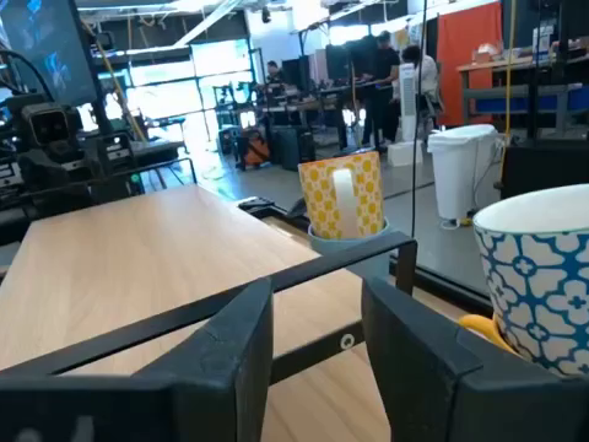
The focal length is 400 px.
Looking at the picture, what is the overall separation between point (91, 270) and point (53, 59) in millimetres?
1109

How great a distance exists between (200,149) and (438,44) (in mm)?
3076

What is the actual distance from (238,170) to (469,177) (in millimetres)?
3040

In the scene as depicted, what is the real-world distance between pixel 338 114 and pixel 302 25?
1.13 meters

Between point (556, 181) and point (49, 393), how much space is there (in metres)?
2.72

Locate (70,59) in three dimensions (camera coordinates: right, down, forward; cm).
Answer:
(-60.5, -43.6, 105.8)

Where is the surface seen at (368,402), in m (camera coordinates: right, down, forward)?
(0.060, 0.147, 0.325)

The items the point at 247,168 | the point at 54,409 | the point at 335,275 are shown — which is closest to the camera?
the point at 54,409

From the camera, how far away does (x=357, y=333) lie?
17.9 cm

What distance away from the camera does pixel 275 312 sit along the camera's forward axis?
0.20 meters

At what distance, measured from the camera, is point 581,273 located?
6.90 inches

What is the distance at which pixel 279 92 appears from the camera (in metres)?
4.86

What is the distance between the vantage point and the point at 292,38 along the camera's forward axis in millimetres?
4767

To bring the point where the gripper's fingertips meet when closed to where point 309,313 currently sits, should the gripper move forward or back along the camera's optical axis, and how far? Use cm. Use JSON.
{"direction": "forward", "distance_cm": 8.1}

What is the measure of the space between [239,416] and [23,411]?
0.04 metres

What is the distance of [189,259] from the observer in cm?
27.8

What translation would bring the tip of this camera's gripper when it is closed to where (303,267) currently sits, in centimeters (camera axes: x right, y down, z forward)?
(-0.3, 0.6, 10.6)

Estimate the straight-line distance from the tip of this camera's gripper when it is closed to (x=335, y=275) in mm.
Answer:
110

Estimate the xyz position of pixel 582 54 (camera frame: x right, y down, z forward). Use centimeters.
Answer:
(196.4, -113.5, 274.7)

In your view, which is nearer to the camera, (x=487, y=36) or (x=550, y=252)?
(x=550, y=252)

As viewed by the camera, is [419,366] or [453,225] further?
[453,225]

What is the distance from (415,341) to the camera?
0.07 m

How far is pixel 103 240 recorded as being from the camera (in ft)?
1.18

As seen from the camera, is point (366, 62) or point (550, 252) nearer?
point (550, 252)

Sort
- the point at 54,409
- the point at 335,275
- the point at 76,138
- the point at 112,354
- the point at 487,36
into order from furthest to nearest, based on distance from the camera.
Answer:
the point at 487,36
the point at 76,138
the point at 335,275
the point at 112,354
the point at 54,409

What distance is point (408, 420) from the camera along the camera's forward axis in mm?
79

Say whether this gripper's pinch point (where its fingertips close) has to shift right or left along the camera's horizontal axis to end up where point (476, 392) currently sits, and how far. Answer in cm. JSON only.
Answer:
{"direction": "right", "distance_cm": 1.8}
